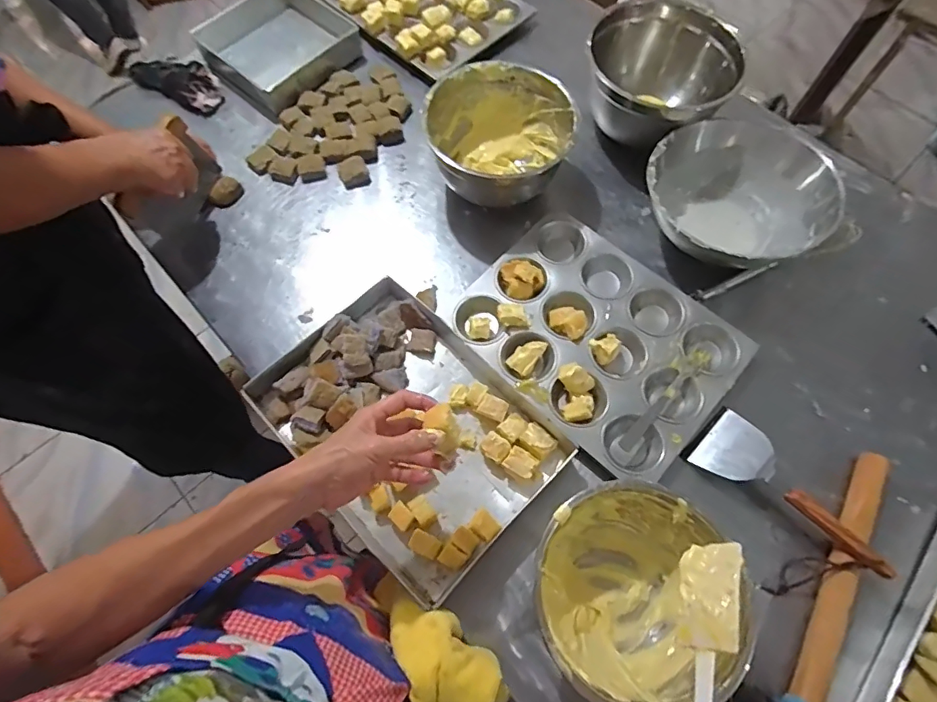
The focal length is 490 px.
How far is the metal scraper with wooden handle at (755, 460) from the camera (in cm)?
55.6
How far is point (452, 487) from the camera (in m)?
0.56
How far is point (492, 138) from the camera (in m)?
0.65
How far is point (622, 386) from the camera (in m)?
0.62
